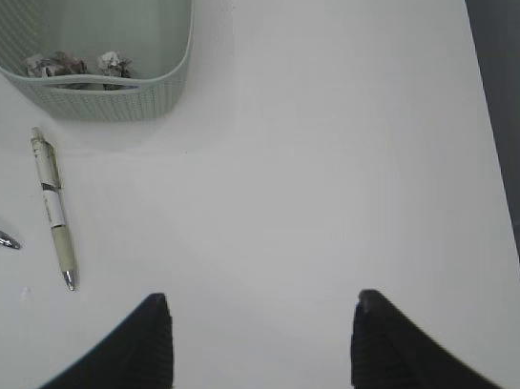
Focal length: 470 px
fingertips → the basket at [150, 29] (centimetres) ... 42
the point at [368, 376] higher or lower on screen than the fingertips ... lower
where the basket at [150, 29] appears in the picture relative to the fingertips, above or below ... above
